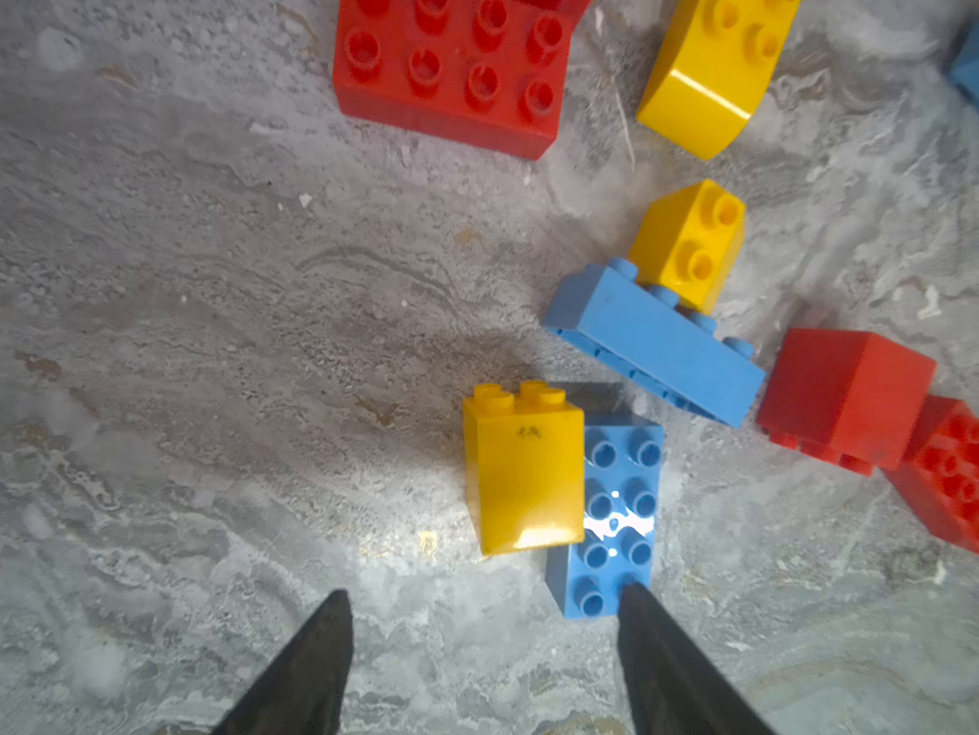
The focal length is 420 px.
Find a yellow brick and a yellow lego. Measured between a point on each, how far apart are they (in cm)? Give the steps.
Yellow brick: at (688, 244), depth ≈ 12.7 cm
Yellow lego: at (713, 71), depth ≈ 13.2 cm
Difference across the image ≈ 5.3 cm
Depth difference = 13.2 − 12.7 = 0.5 cm
Straight-line distance = √(difference across the image² + depth difference²) = √(5.3² + 0.5²) = 5.3 cm
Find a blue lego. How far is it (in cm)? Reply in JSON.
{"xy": [617, 320], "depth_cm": 12.3}
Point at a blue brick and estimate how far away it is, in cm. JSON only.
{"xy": [592, 568], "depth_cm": 14.1}
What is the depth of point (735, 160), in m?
0.16
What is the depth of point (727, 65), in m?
0.13
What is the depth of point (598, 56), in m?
0.14
